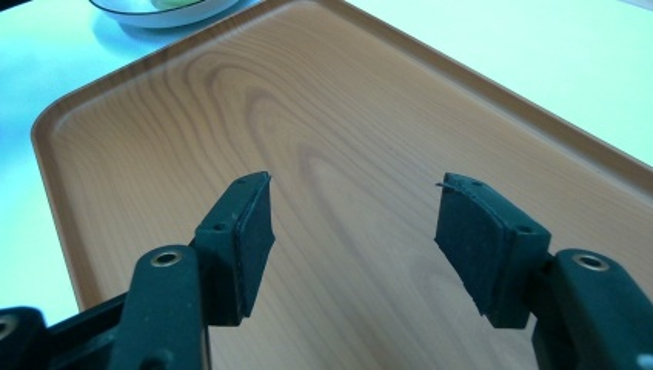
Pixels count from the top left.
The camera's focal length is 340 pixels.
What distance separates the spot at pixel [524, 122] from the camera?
20.4 cm.

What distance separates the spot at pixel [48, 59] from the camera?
31.1 cm.

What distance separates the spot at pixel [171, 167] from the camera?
21.9 cm.

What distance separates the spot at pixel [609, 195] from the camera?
17.3 cm.

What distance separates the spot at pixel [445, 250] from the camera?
10.1 cm.

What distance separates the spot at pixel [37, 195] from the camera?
22.1 cm.

